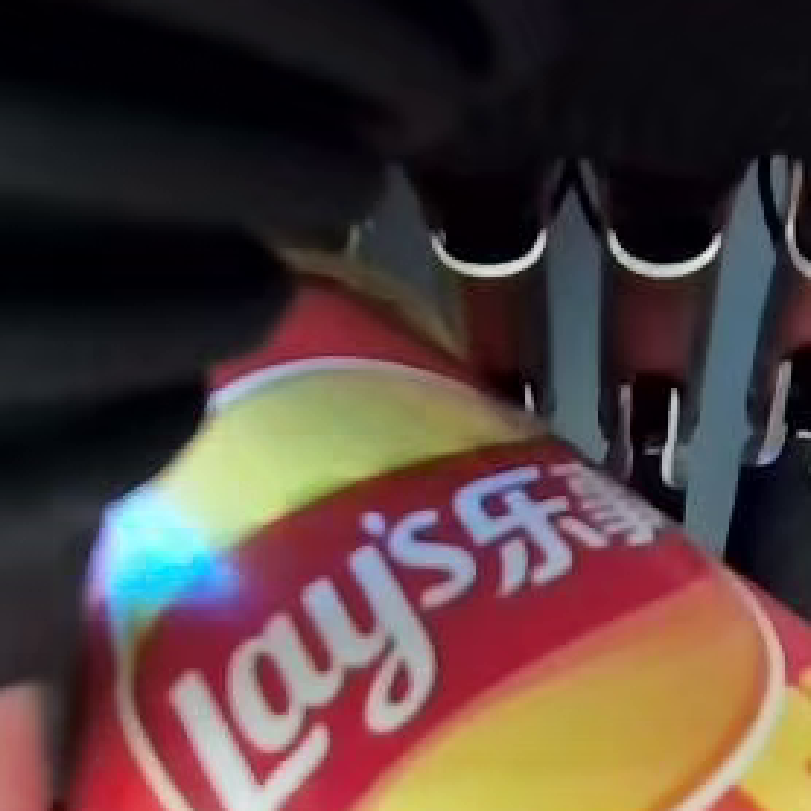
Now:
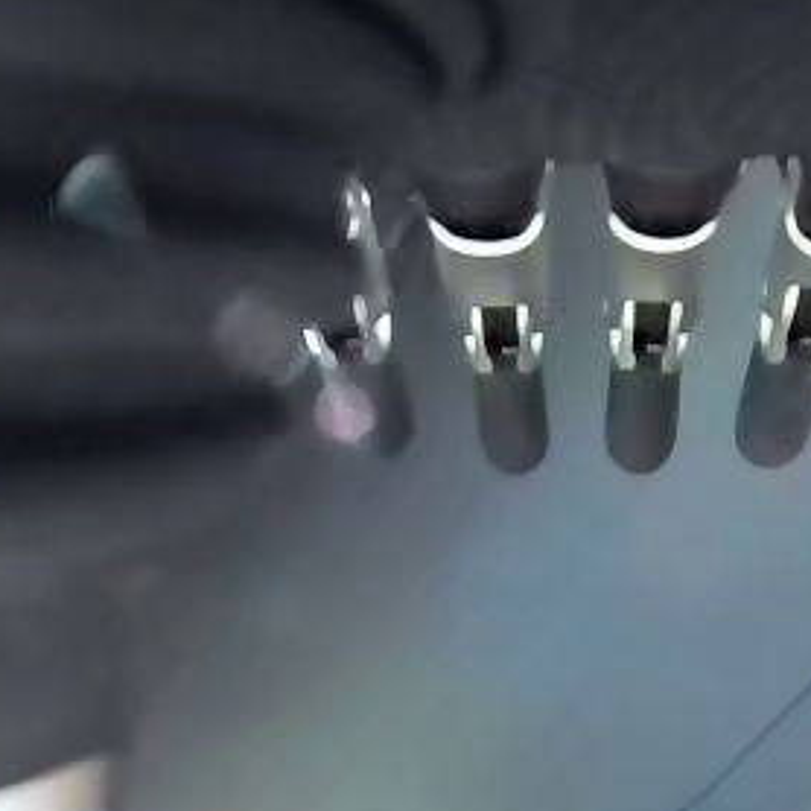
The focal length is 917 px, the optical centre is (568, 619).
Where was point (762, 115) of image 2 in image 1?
on the gripper
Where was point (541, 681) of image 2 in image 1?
hidden
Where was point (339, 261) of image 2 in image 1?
on the gripper
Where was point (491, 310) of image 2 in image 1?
on the gripper
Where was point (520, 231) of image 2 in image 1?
on the gripper
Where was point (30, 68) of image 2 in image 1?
on the gripper
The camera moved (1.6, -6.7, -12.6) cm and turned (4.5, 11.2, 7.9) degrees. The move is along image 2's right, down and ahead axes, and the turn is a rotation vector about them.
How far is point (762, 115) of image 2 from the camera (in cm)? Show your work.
In image 1: it moves with the camera, so can't triangulate
Depth ≈ 6.7 cm
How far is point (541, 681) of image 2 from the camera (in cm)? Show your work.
In image 1: hidden, so can't triangulate
Depth ≈ 40.3 cm
